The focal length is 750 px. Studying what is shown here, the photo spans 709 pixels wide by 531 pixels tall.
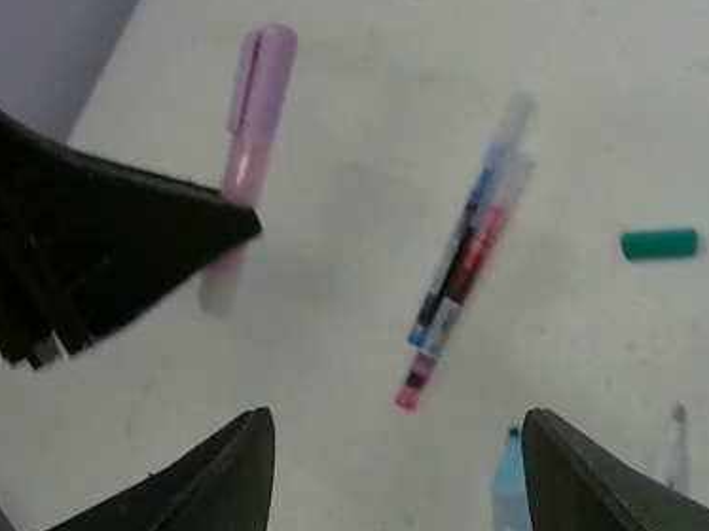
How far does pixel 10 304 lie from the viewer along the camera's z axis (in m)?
0.24

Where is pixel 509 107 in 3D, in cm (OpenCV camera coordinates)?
(8.2, -8.4, 39.5)

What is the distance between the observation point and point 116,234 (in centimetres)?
26.4

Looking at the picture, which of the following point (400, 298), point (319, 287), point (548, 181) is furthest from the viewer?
point (319, 287)

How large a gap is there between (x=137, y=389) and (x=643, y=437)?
34.0cm

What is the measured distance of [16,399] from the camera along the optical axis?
0.60 m

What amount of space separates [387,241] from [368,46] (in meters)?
0.14

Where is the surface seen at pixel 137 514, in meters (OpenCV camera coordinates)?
(-0.026, 0.030, 0.089)

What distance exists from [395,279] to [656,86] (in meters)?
0.16

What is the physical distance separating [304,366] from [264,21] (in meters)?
0.27

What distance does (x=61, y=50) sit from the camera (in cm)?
69.2

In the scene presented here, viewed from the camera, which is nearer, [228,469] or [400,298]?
[228,469]

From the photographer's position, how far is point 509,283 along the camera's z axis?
0.36 m

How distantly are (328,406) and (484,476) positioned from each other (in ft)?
0.34

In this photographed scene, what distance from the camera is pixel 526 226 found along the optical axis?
1.197ft

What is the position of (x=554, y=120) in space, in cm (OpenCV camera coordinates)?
(10.1, -7.3, 37.5)

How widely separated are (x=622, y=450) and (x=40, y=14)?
60.7cm

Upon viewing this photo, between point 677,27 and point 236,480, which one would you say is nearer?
point 236,480

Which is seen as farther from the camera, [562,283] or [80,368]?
[80,368]

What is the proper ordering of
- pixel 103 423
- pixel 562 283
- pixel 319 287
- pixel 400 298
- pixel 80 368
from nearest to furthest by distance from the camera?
pixel 562 283, pixel 400 298, pixel 319 287, pixel 103 423, pixel 80 368

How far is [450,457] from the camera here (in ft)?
1.15

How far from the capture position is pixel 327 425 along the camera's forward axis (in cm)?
40.1

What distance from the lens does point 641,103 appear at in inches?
13.70
